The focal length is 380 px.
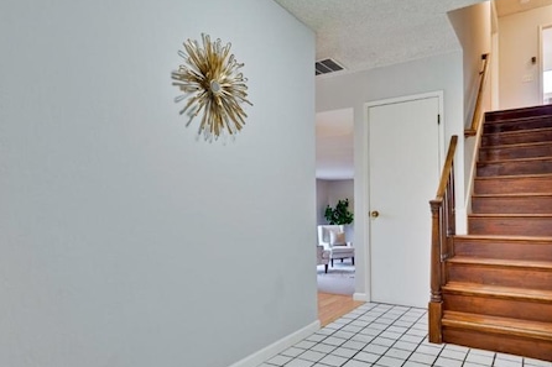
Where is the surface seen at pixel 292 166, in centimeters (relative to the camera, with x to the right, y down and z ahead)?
(13, -12, 274)

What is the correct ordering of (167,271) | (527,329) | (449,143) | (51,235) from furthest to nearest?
(449,143) → (527,329) → (167,271) → (51,235)

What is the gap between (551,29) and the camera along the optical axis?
6.21 metres

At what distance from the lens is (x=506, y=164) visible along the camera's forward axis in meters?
3.76

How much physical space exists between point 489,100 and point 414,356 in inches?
182

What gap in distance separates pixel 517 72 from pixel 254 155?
6.17 metres

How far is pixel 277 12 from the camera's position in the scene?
2665 millimetres

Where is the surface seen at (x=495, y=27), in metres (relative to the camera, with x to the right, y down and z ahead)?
(3.67, -2.59, 6.24)

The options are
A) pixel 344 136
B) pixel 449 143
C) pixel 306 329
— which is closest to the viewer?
pixel 306 329

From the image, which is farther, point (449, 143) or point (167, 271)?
point (449, 143)

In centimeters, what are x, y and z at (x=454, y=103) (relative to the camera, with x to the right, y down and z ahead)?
(165, -74, 344)

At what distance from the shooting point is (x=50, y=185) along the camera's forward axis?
1431 millimetres

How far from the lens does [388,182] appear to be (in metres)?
3.74

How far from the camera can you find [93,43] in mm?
1599

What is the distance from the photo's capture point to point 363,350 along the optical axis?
2.46 metres

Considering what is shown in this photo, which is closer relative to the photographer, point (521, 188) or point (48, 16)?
point (48, 16)

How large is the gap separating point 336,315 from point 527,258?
1624mm

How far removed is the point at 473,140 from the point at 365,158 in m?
1.19

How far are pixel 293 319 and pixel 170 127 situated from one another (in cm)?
160

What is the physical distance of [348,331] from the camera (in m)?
2.87

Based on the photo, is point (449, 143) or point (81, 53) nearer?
point (81, 53)

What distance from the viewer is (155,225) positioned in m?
1.80

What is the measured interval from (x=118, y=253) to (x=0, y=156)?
551 millimetres
